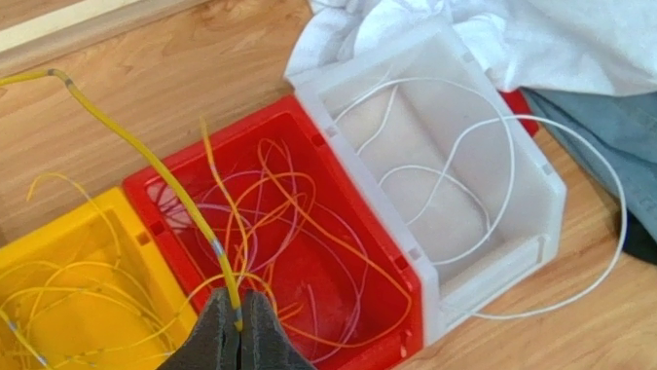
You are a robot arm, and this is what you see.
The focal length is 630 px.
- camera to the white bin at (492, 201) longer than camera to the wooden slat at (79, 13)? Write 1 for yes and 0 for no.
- 1
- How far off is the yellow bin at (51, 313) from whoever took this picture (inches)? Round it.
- 15 in.
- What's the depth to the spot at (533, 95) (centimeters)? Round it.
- 53 cm.
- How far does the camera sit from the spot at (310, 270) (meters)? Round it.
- 0.44 m.
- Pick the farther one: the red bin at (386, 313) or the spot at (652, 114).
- The spot at (652, 114).
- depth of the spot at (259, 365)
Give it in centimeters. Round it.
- 9 cm.
